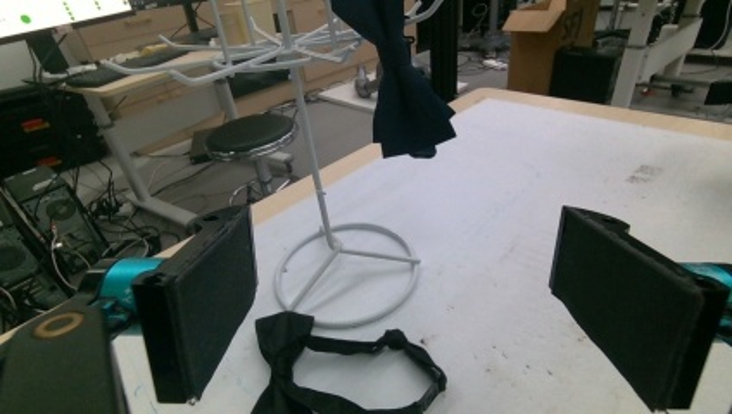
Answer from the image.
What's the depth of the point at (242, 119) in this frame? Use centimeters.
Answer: 140.0
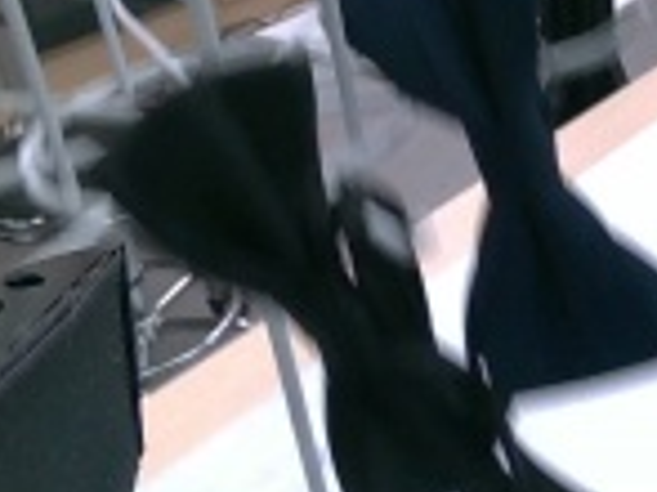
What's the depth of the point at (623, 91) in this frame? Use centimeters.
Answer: 74.3
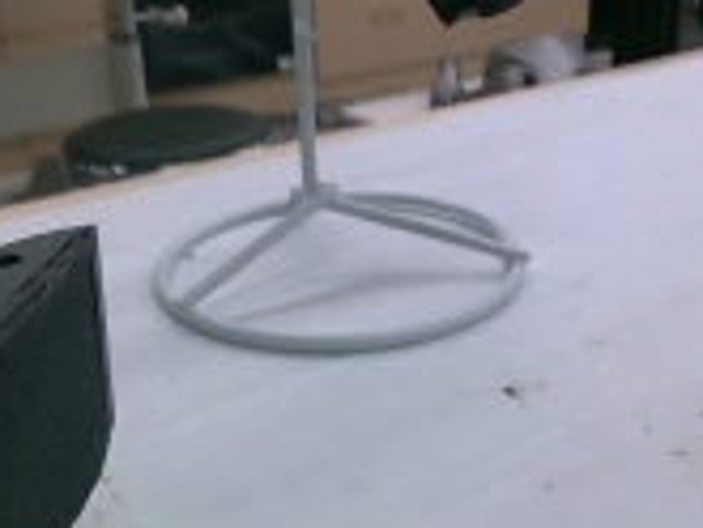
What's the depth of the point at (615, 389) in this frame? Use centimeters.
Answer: 26.5
